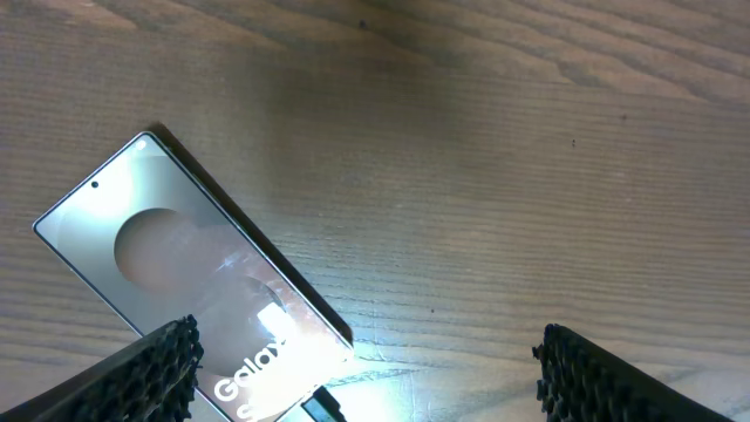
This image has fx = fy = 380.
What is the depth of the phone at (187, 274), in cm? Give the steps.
Real span ≈ 16.2 cm
Edge pixels: (93, 172), (302, 399)
Span in pixels = √((302 − 93)² + (399 − 172)²) = 309 px
Depth = focal length × real span ÷ span in pixels = 380 × 16.2 ÷ 309 = 19.9 cm
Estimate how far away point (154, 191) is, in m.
0.195
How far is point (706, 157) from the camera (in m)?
0.253
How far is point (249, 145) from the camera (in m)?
0.210
